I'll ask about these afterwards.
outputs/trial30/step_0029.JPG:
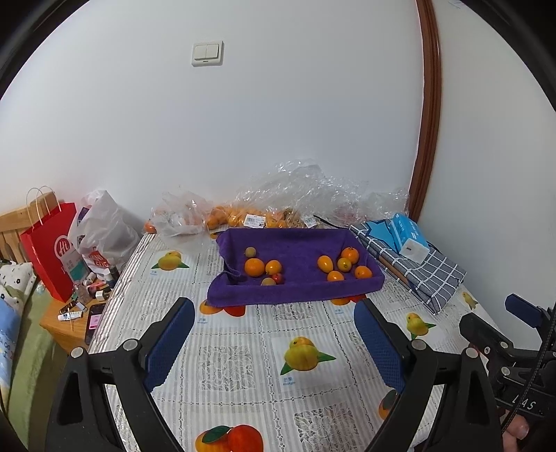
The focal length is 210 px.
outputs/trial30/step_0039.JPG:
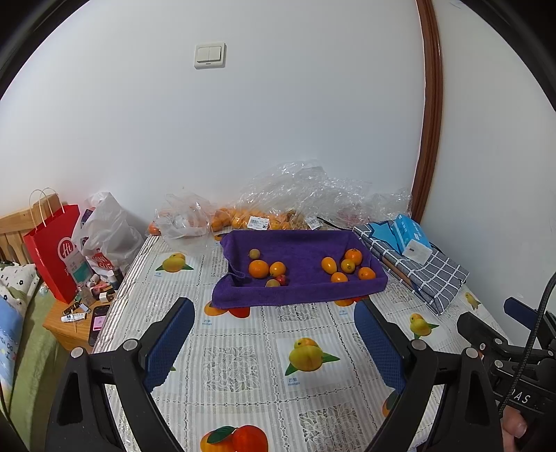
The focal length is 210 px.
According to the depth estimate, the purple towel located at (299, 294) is 37.7 cm from the camera.
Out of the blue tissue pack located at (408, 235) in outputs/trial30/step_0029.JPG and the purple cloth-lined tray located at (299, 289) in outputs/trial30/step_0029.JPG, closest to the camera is the purple cloth-lined tray.
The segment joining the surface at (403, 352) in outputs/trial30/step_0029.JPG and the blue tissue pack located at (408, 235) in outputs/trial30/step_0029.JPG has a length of 52.3 cm.
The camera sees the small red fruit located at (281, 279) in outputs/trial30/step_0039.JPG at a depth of 41.1 cm.
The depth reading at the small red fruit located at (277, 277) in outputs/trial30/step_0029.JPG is 40.9 cm.
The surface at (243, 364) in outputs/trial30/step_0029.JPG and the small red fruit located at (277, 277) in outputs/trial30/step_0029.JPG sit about 18.3 cm from each other.
